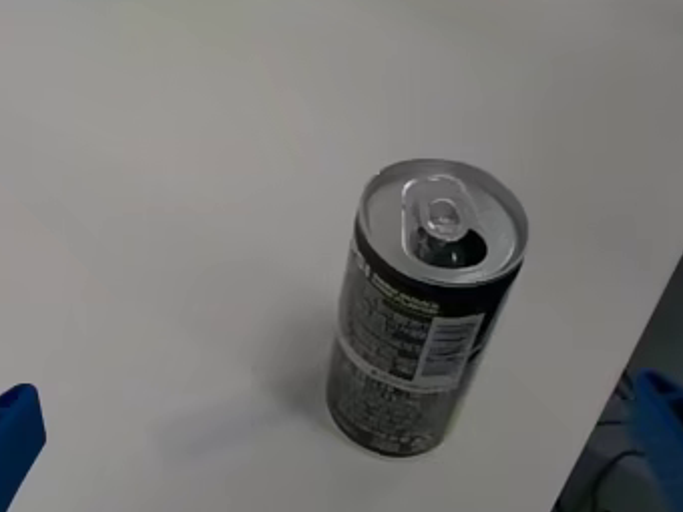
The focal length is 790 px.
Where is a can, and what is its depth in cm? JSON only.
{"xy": [426, 276], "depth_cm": 22.5}
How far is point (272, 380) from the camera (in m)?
0.306
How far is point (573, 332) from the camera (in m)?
0.339
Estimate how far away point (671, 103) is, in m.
0.473
